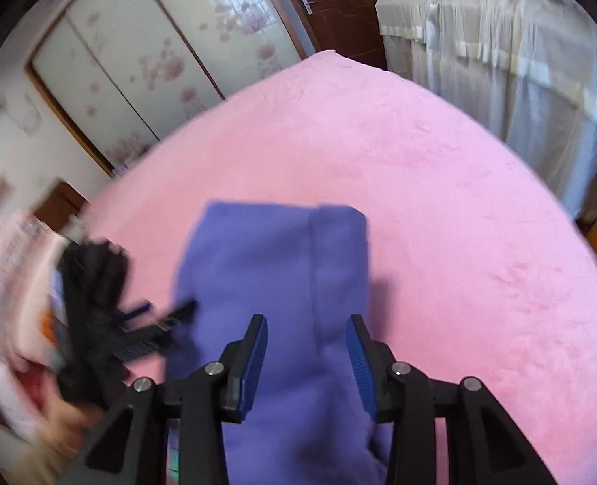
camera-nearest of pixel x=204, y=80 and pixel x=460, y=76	Pixel x=460, y=76
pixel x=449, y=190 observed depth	0.273 meters
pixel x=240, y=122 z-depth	0.779 meters
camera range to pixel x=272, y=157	0.501 meters
